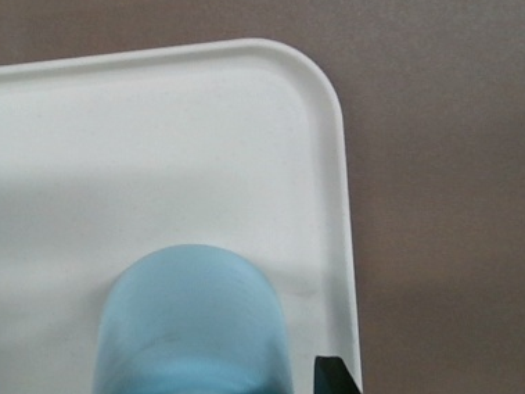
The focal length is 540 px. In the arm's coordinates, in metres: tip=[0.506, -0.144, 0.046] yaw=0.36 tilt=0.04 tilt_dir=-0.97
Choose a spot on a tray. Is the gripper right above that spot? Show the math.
Tray: at (201, 118)
Where the gripper would land: (157, 368)
Error right in the image ≈ 0.016 m
Error up in the image ≈ 0.074 m
Image right, in the arm's axes = (cos(yaw), sin(yaw)) = (cos(0.36), sin(0.36)) = (0.936, 0.352)
Image up, in the arm's axes = (-sin(yaw), cos(yaw)) = (-0.352, 0.936)
Move = error right × image right + error up × image up = 0.016 × (0.936, 0.352) + 0.074 × (-0.352, 0.936) = (-0.011, 0.075) m
Goal = tip + move = (0.506, -0.144) + (-0.011, 0.075) = (0.495, -0.069) m
Distance to move = √((-0.011)² + 0.075²) = 0.076 m
Lined up (within 0.02 m)? 0.076 ≥ 0.02, so no
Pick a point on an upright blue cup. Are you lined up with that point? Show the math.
Upright blue cup: at (194, 375)
Where the gripper would land: (157, 368)
Error right in the image ≈ 0.011 m
Error up in the image ≈ 0.015 m
Image right, in the arm's axes = (cos(yaw), sin(yaw)) = (cos(0.36), sin(0.36)) = (0.936, 0.352)
Image up, in the arm's axes = (-sin(yaw), cos(yaw)) = (-0.352, 0.936)
Move = error right × image right + error up × image up = 0.011 × (0.936, 0.352) + 0.015 × (-0.352, 0.936) = (0.005, 0.018) m
Goal = tip + move = (0.506, -0.144) + (0.005, 0.018) = (0.511, -0.126) m
Distance to move = √(0.005² + 0.018²) = 0.019 m
Lined up (within 0.02 m)? 0.019 < 0.02, so yes
